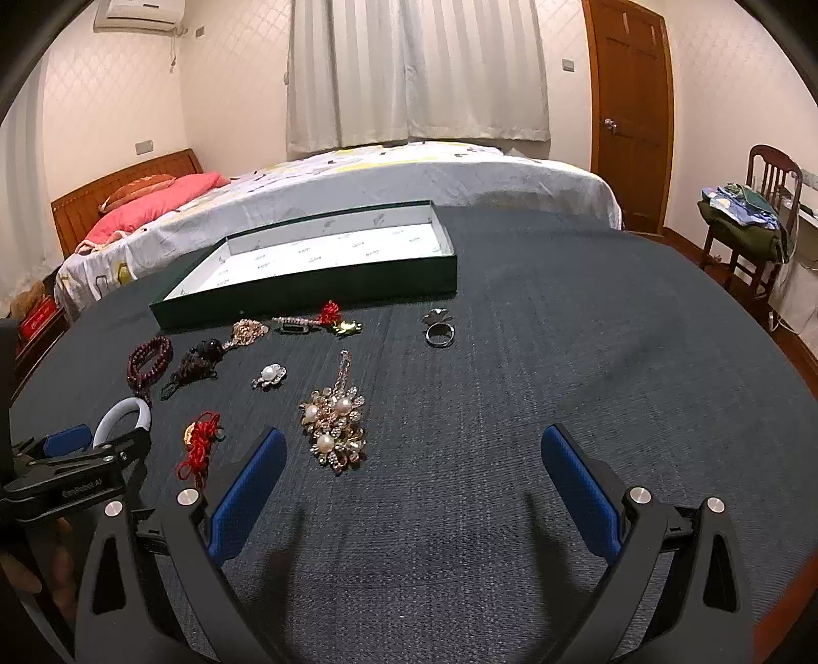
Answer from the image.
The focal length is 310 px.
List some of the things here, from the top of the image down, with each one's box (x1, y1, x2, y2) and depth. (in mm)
- red flower hair clip: [271, 300, 362, 336]; 236 mm
- pearl flower brooch: [299, 350, 365, 476]; 153 mm
- pearl flower brooch: [251, 364, 287, 390]; 194 mm
- red string pendant: [176, 411, 220, 491]; 153 mm

